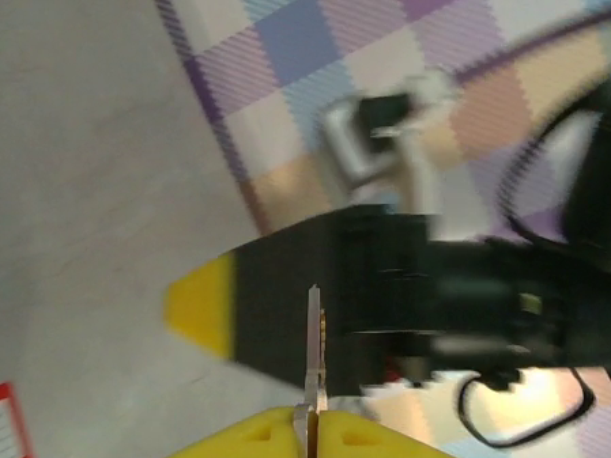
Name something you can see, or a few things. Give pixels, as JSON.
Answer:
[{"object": "key", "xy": [313, 345]}]

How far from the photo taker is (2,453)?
250 millimetres

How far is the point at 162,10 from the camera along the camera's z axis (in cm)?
69.5

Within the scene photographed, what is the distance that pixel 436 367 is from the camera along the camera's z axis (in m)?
0.21

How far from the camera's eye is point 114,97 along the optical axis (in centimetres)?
47.8

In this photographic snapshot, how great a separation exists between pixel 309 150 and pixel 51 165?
1.204ft

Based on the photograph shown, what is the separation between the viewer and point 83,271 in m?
0.37

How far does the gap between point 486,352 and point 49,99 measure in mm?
357

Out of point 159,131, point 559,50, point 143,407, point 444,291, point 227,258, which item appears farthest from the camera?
point 559,50

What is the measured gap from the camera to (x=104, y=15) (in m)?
0.51

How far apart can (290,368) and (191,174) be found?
0.41m

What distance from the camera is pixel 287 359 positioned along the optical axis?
0.545 feet

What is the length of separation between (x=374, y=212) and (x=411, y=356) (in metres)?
0.05

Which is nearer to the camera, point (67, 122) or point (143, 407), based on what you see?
point (143, 407)

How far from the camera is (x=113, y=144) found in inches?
17.79

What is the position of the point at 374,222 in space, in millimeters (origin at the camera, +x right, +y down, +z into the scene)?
(23, -2, 178)

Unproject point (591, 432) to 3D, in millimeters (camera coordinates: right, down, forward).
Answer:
(366, 261, 672)

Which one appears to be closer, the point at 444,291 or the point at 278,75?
the point at 444,291
